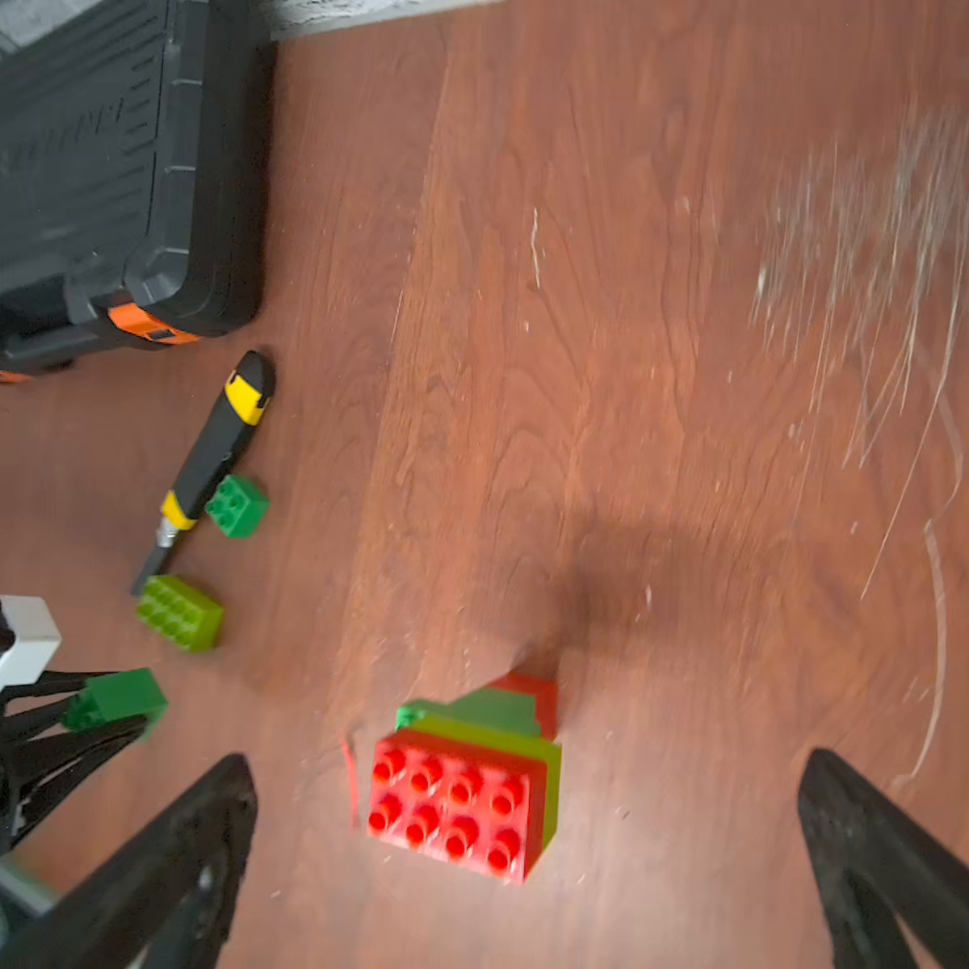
Relative to my gripper, is the small green brick at (177, 610) on the left or the right?
Left
In gripper-forward terms, how far away is the small green brick at (177, 610) from the tips? A rough figure will do.
Approximately 25 centimeters
